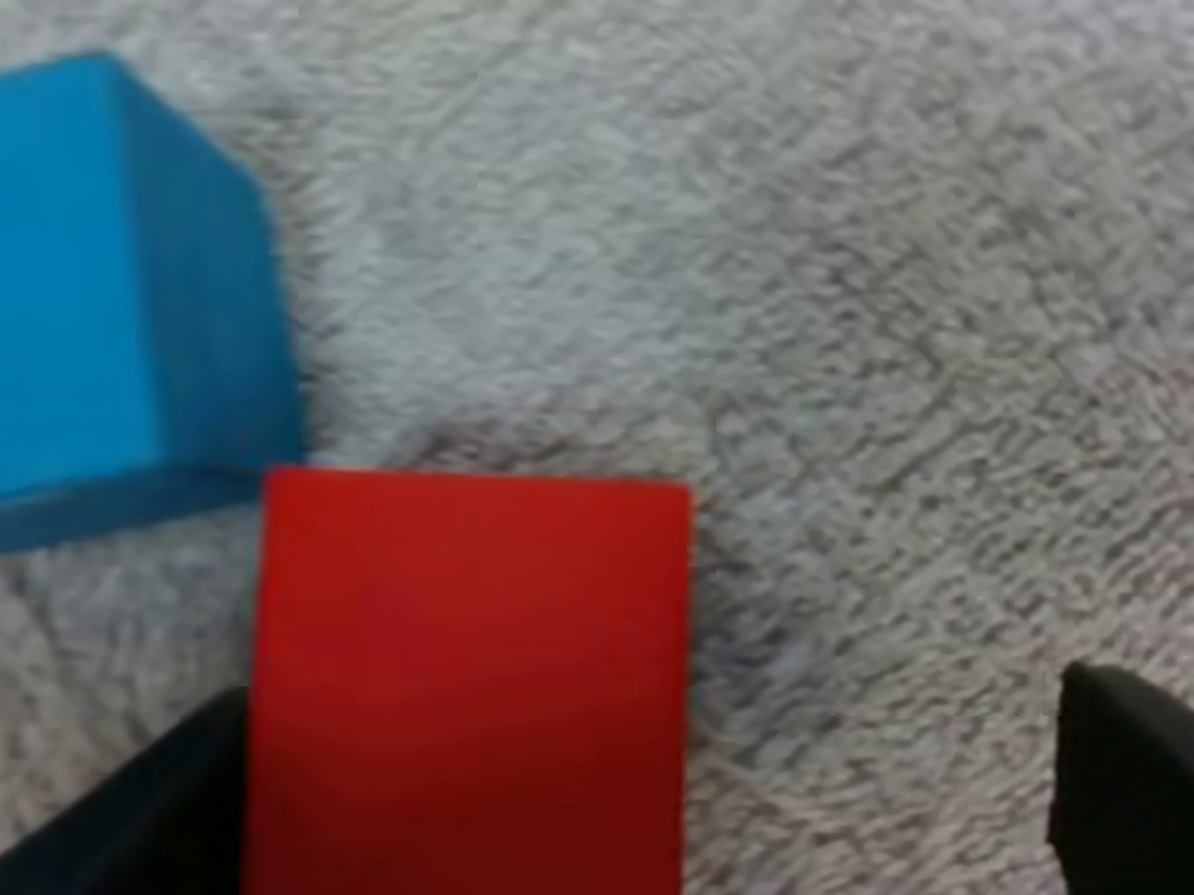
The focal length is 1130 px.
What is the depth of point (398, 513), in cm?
9.9
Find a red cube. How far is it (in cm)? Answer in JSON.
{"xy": [469, 681], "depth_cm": 9.9}
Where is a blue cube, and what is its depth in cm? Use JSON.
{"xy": [131, 280], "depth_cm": 10.0}
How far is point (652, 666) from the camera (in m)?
0.102
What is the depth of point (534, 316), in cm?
14.0
